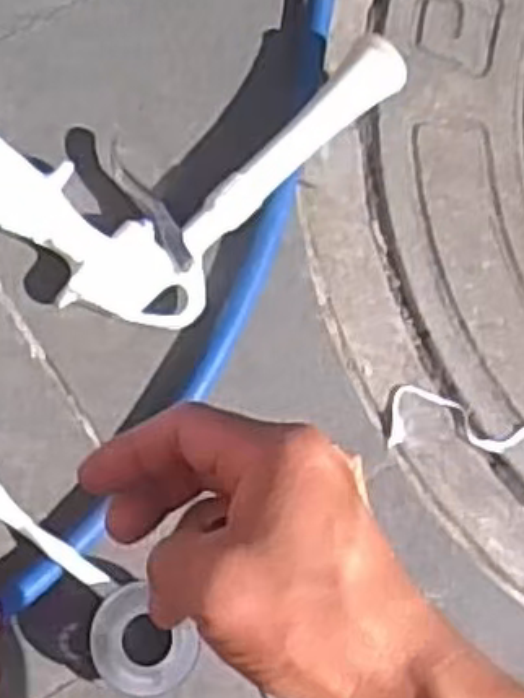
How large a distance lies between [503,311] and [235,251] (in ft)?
0.541

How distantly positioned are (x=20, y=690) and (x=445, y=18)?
45.6 centimetres

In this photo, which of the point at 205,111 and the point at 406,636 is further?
the point at 205,111

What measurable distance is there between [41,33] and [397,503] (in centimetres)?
32.2

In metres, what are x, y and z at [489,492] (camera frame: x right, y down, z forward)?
(0.129, 0.083, 0.605)

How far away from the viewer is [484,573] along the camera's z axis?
59.3cm

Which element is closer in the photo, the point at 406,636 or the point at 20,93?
the point at 406,636

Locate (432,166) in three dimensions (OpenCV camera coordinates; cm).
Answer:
(9.8, -10.3, 63.8)

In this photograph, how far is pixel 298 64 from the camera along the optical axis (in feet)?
2.040

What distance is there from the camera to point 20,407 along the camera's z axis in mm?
545

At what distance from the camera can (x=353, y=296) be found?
2.004 feet

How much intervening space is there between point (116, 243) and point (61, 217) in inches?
1.23

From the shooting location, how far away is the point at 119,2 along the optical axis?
2.003ft

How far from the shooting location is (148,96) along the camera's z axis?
60.2cm

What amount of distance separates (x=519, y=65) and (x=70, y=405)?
342 millimetres

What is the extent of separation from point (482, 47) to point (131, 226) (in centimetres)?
25.3

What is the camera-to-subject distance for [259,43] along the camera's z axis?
623mm

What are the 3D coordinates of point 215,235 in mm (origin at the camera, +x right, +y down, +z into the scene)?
(-25, -58, 566)

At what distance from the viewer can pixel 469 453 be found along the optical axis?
60.7 cm

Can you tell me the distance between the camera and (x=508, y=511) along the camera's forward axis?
60.6 centimetres

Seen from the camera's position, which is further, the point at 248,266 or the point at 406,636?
the point at 248,266
